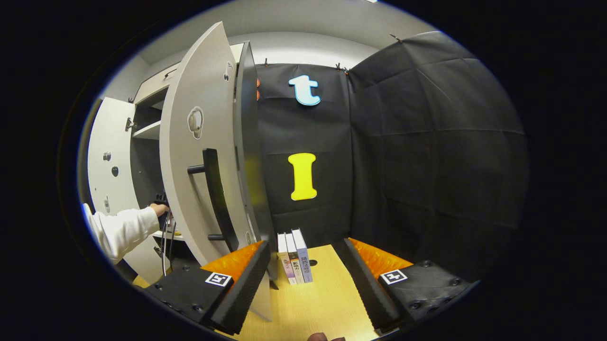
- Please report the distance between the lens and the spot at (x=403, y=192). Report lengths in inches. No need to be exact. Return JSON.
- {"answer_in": 25}
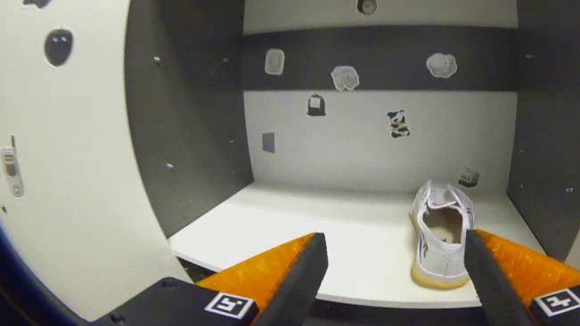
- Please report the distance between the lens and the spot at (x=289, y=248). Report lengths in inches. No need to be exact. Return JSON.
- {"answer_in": 6}
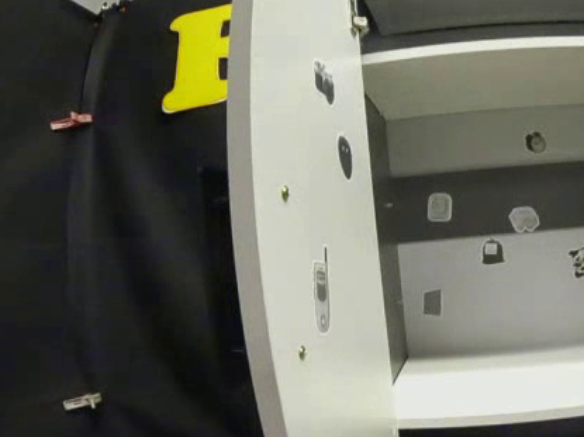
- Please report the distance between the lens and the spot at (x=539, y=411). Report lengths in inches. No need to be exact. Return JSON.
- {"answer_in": 15}
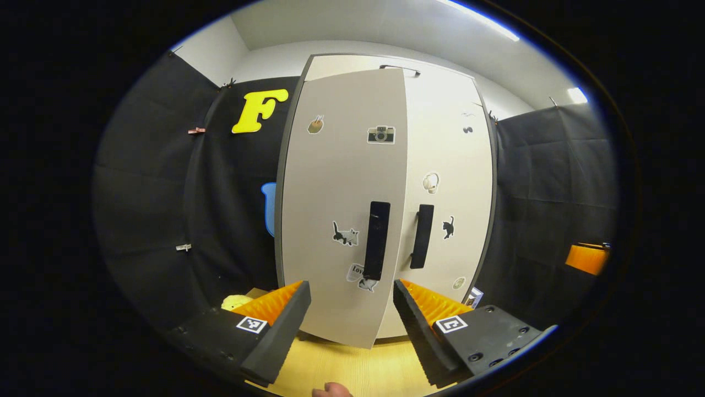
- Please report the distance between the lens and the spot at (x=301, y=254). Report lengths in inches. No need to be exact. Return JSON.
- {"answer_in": 15}
